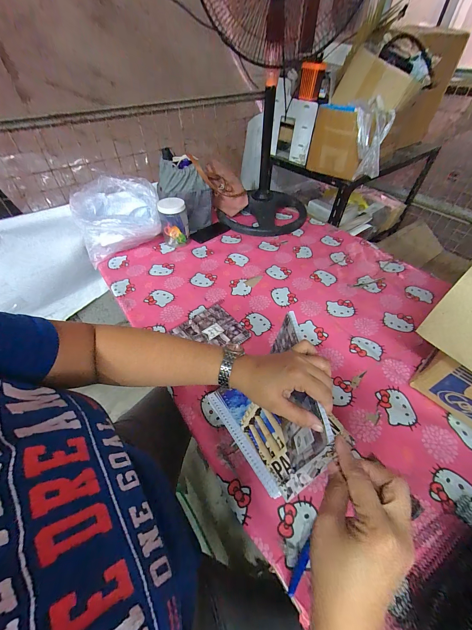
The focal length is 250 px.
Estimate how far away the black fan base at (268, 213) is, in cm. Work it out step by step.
Edges: (217, 213), (307, 213)
True size: about 40.5 cm
Size in the image = 307 - 217 = 90 px
Depth = focal length * true size / size in the image = 250 * 40.5 / 90 = 112.5 cm
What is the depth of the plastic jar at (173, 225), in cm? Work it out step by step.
Edges: (169, 197), (180, 246)
True size: about 18.8 cm
Size in the image = sqrt((180 - 169)^2 + (246 - 197)^2) = 50 px
Depth = focal length * true size / size in the image = 250 * 18.8 / 50 = 94.0 cm
